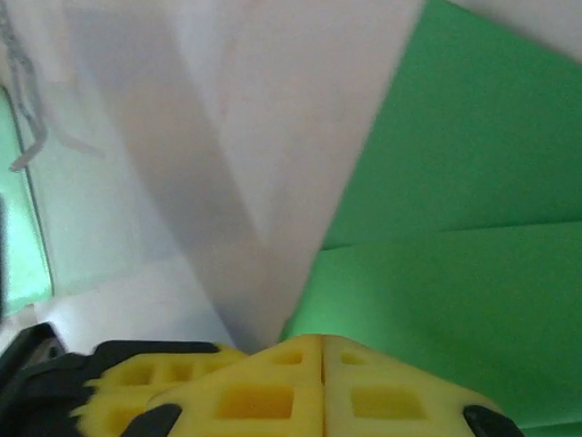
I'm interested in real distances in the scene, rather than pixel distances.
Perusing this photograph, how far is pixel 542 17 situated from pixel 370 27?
0.114ft

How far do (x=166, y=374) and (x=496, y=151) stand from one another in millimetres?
112

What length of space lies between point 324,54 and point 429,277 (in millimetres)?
56

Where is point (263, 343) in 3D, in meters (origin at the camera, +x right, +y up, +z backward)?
(-0.009, -0.043, -0.157)

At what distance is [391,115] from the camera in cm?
9.0

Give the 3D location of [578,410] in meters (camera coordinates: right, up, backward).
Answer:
(0.048, -0.032, -0.074)

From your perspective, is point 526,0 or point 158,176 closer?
point 526,0

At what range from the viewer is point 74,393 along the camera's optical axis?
127mm

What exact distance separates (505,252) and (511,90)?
28mm

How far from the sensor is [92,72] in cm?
23.0

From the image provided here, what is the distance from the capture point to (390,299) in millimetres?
102

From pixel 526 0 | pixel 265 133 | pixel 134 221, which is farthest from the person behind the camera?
pixel 134 221

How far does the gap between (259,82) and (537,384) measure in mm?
97

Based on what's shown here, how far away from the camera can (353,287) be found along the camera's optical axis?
110mm

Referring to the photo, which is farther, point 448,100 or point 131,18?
point 131,18

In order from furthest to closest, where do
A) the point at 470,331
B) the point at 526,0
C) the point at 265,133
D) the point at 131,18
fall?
the point at 131,18 → the point at 265,133 → the point at 470,331 → the point at 526,0

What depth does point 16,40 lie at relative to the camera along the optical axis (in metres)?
0.35

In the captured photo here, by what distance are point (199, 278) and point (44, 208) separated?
0.30m

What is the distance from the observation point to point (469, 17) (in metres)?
0.07

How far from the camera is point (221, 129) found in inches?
5.74

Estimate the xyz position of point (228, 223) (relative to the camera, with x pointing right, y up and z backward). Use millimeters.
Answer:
(-21, -2, -156)

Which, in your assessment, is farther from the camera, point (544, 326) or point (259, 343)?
point (259, 343)

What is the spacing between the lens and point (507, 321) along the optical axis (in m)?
0.08
